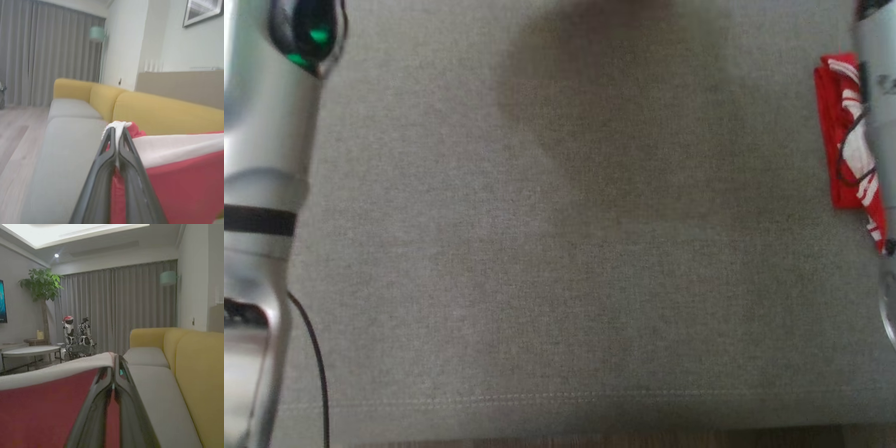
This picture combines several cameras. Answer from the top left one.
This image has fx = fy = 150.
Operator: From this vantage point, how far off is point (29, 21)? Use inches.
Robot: roughly 119.0 in
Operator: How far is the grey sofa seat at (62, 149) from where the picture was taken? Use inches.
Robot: roughly 30.4 in
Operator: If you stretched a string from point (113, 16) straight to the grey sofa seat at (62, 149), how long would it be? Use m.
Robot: roughly 2.945 m
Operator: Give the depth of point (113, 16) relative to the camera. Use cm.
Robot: roughly 292.1 cm
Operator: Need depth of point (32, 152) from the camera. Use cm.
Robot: roughly 139.6 cm
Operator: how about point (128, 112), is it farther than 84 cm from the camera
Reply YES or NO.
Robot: YES
